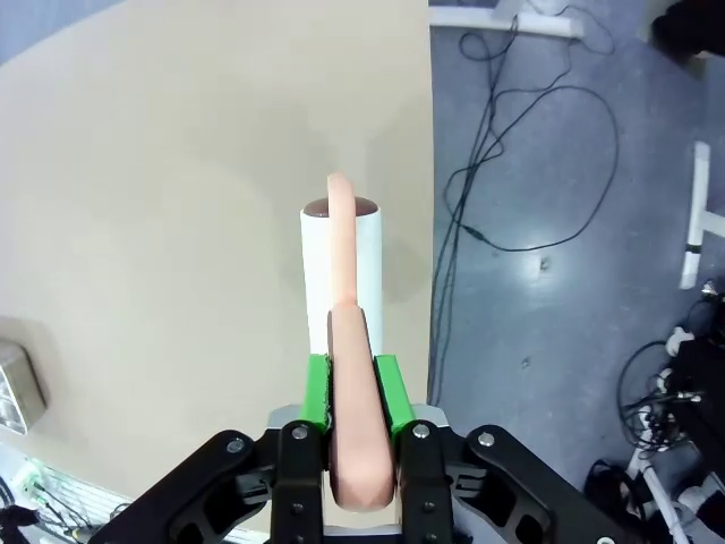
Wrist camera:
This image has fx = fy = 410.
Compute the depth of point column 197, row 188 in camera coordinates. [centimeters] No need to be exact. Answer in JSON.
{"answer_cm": 32}
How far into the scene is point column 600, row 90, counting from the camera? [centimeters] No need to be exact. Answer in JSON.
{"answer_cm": 103}
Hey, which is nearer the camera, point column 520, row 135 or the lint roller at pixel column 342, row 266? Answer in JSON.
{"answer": "lint roller at pixel column 342, row 266"}
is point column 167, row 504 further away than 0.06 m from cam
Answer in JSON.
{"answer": true}
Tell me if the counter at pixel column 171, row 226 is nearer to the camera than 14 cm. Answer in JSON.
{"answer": false}
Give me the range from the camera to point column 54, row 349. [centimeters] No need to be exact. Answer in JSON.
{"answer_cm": 40}
